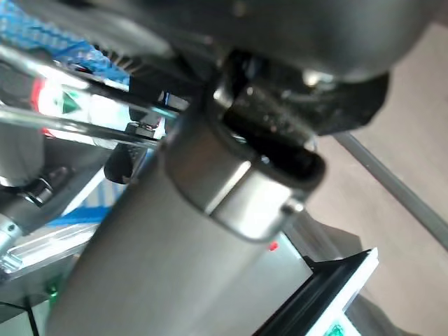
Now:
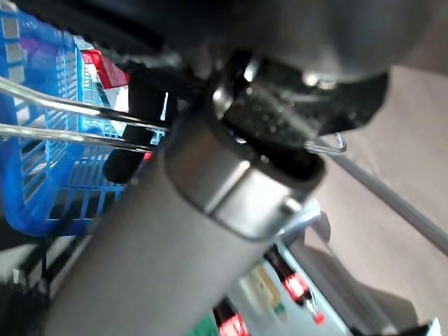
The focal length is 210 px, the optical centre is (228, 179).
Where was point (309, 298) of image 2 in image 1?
hidden
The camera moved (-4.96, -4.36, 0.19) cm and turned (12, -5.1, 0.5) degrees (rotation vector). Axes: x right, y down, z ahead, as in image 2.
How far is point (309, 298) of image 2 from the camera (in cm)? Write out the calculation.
Match in image 1: hidden, so can't triangulate
Depth ≈ 51.8 cm
